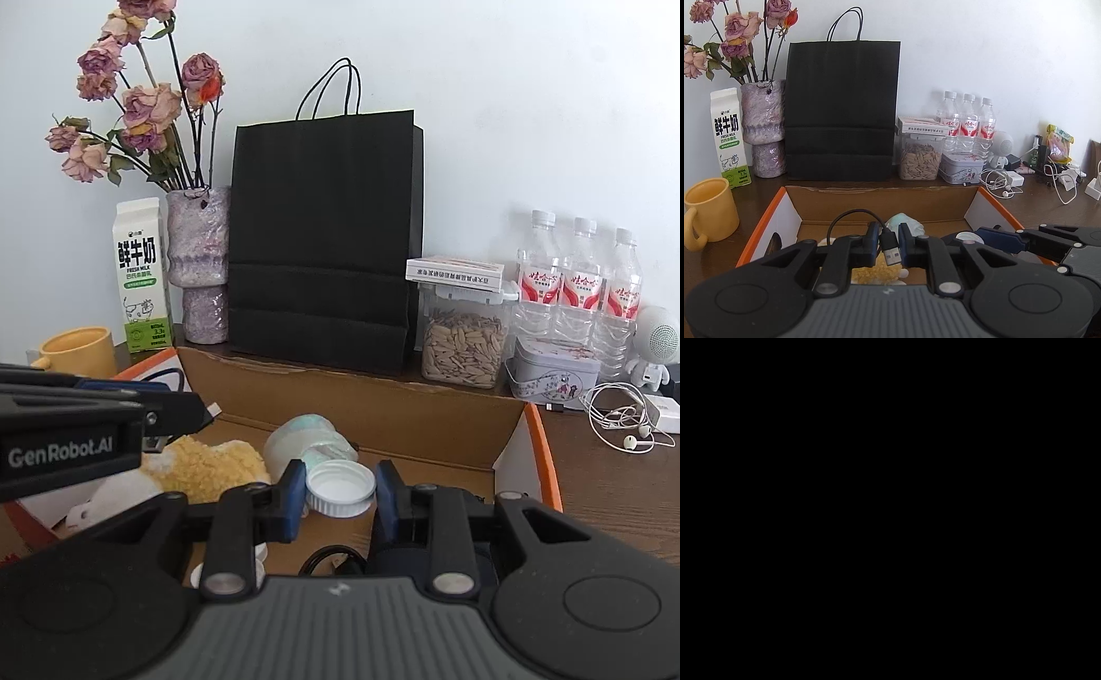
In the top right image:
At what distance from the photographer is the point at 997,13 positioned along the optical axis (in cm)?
47.3

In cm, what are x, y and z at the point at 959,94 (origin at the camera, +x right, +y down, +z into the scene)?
(19.1, -21.5, 55.3)

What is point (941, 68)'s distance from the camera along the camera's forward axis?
0.532m

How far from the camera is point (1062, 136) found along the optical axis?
64.7 centimetres

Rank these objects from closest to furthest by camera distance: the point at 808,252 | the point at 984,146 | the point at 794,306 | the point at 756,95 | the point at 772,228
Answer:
1. the point at 794,306
2. the point at 808,252
3. the point at 772,228
4. the point at 756,95
5. the point at 984,146

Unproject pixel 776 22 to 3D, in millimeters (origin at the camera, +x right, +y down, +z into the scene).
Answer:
(-218, -284, 282)

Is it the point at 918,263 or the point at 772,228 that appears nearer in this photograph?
the point at 918,263

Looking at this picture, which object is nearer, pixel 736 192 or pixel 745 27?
pixel 745 27

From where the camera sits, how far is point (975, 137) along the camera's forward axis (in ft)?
1.884

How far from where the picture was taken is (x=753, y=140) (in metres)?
0.402

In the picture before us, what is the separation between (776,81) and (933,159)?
1.347 ft

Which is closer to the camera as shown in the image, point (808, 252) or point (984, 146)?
point (808, 252)

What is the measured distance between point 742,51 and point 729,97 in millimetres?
116

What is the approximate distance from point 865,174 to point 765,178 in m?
0.255

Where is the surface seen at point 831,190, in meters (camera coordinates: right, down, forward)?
(-0.091, 0.031, 0.304)

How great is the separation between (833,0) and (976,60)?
44.6 centimetres

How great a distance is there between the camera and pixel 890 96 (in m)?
0.430

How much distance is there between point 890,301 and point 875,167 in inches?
17.24

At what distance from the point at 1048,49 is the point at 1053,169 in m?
0.461

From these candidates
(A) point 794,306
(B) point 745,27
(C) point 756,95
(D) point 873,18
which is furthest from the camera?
(D) point 873,18

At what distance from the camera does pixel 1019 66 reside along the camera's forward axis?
54.9 centimetres

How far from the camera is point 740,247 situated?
9.52 inches

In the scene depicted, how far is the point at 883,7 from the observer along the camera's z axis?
0.443m
